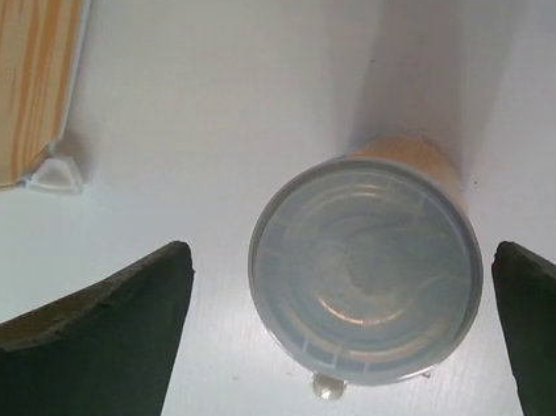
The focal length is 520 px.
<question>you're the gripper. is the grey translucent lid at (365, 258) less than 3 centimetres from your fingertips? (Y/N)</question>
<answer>Y</answer>
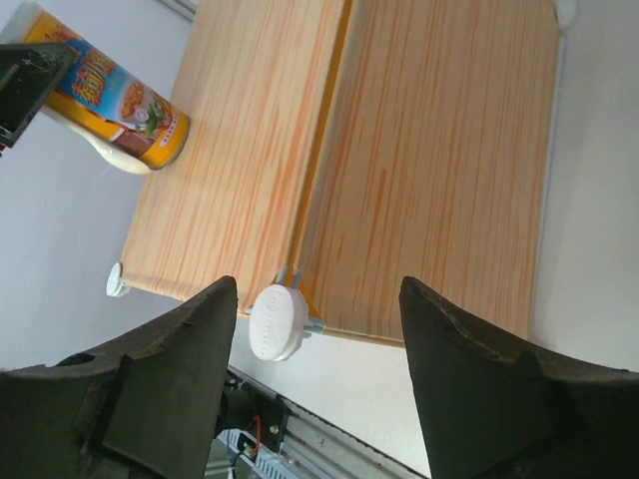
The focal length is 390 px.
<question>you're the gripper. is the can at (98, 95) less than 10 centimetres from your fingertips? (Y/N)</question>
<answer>N</answer>
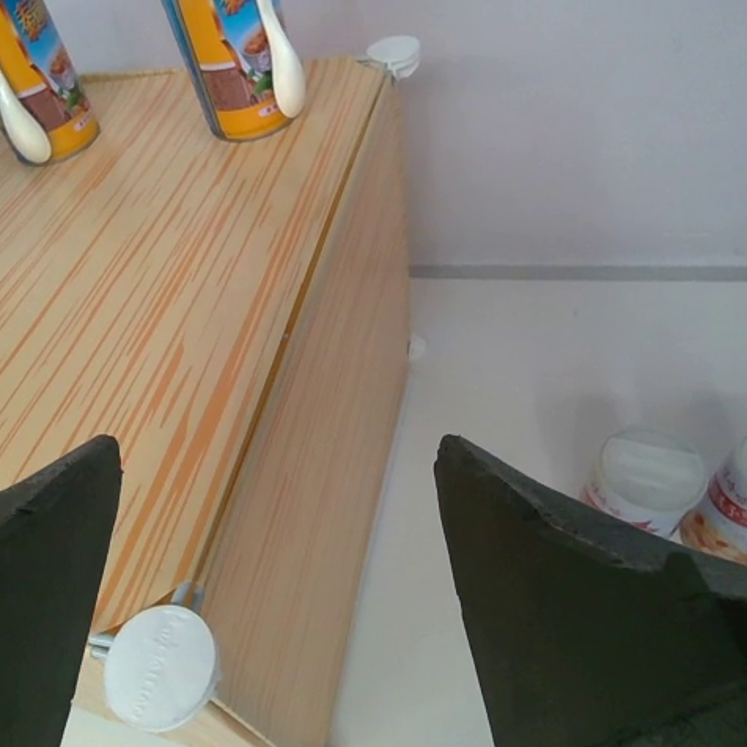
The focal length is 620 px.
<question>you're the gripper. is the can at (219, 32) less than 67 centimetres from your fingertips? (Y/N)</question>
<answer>Y</answer>
